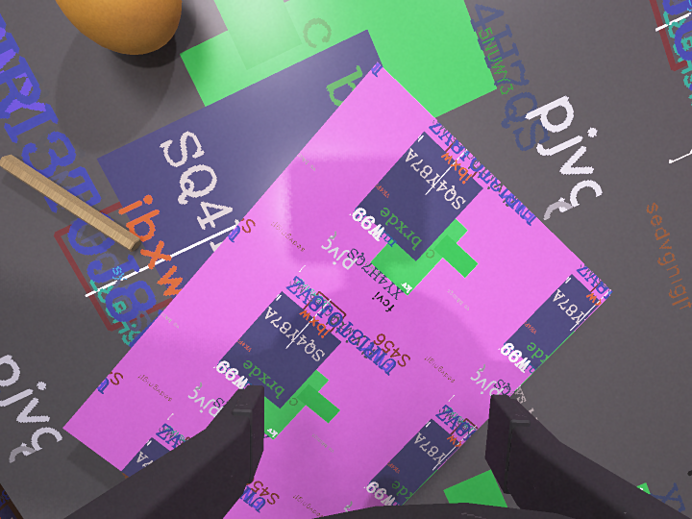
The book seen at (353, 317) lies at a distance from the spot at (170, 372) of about 80 mm.
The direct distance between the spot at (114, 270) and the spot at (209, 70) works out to 101 mm.
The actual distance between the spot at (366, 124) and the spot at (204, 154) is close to 76 mm.
